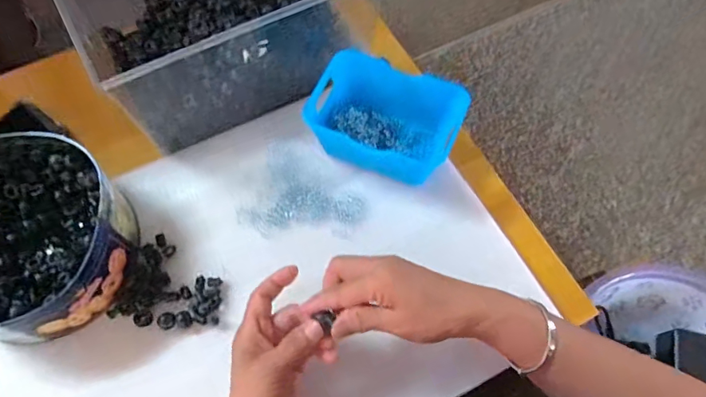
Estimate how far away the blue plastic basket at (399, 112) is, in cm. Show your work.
Opposite edges: (311, 91), (454, 143)
Physical size ≈ 16.7 cm
Apparent size = √((454 − 311)² + (143 − 91)²) = 152 px
Focal length ≈ 470 px
Depth = focal length × physical size / apparent size = 470 × 16.7 / 152 = 51.6 cm
